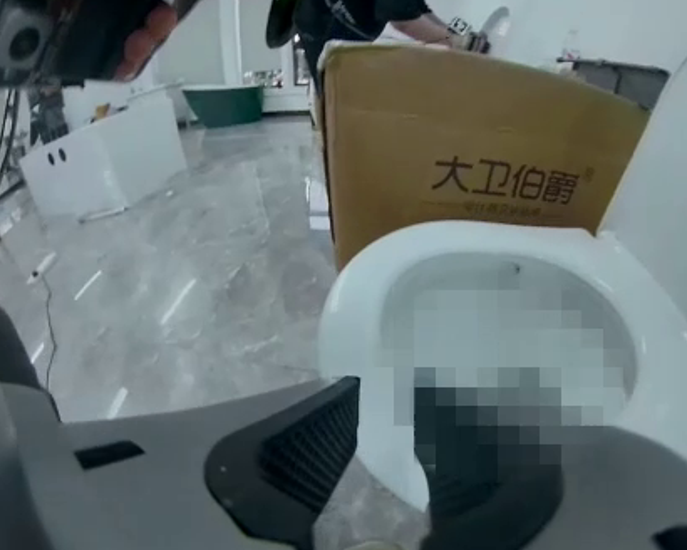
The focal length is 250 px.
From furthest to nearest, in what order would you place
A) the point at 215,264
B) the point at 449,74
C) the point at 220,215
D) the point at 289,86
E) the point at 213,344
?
the point at 289,86
the point at 220,215
the point at 215,264
the point at 213,344
the point at 449,74

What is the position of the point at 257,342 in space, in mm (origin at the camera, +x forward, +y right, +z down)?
(701, -243, 189)

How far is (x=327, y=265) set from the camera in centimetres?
93.0

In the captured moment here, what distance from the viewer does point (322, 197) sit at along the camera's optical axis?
1370mm

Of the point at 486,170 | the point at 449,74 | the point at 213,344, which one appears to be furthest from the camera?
the point at 213,344

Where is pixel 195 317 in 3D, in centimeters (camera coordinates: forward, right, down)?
(77.8, -47.5, 13.8)

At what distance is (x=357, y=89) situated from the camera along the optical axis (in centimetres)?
39.3

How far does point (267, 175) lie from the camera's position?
1.686 metres

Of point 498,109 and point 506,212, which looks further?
point 506,212

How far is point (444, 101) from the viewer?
372 mm

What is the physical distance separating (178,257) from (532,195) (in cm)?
126.8

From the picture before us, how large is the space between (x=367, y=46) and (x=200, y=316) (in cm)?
84.1

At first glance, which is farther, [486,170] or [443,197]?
[443,197]

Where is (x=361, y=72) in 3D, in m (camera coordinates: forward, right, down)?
(0.370, 0.017, -0.355)

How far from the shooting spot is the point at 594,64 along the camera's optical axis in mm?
311

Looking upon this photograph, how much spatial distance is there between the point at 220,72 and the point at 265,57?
757 millimetres

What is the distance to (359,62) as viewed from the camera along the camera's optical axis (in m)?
0.358

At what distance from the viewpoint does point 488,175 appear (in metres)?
0.447

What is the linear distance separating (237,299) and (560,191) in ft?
3.178

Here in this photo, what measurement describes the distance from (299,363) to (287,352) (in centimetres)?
4.7

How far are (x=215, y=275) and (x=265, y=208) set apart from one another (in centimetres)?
51.7

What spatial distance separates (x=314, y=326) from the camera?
0.733m

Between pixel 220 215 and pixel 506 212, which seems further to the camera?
pixel 220 215
